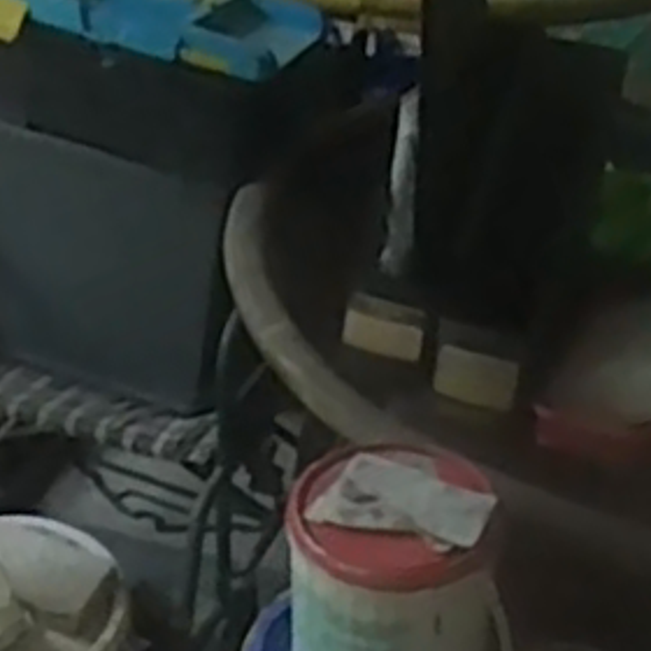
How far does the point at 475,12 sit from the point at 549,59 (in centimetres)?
10.8

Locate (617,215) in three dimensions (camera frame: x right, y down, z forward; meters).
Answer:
(0.319, -0.119, 1.577)

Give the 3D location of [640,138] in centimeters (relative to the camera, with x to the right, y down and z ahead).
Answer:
(34.0, -20.1, 156.5)

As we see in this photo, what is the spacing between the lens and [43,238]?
5.959ft

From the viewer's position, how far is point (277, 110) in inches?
78.25

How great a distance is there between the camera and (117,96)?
1.663 meters

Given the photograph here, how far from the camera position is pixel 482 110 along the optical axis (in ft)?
4.728

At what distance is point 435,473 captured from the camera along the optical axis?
1.237 metres

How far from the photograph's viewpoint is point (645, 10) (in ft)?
6.686

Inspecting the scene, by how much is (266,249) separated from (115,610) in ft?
1.493

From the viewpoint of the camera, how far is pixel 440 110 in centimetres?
141.8

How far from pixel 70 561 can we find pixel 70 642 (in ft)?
0.412

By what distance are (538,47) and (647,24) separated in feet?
2.109

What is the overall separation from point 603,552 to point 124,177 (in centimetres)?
71.6

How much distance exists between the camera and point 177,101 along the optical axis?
1650mm

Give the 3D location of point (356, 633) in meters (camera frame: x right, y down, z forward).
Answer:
(0.027, 0.261, 1.184)

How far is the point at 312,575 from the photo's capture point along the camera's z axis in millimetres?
1182
